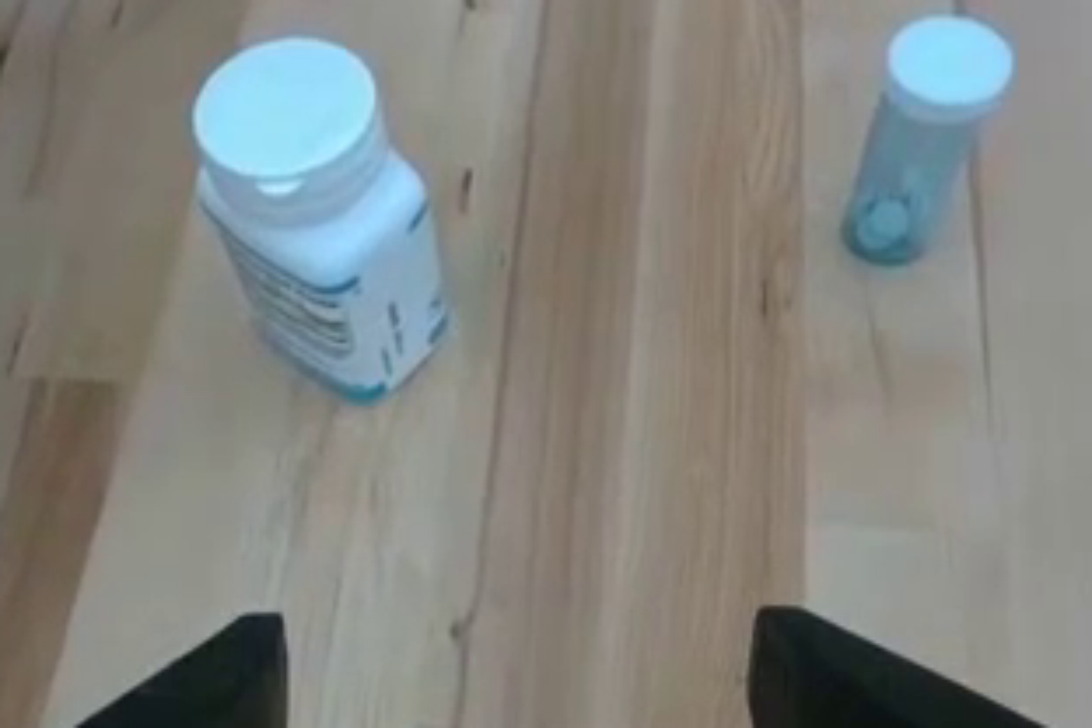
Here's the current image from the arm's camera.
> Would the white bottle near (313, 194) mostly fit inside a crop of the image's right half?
no
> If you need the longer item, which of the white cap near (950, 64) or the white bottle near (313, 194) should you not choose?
the white cap
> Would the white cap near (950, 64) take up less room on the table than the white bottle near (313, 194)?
yes
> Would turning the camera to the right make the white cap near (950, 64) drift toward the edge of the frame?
no
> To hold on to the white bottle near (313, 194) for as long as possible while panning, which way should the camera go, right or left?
left
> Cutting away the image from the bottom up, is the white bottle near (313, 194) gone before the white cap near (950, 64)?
yes
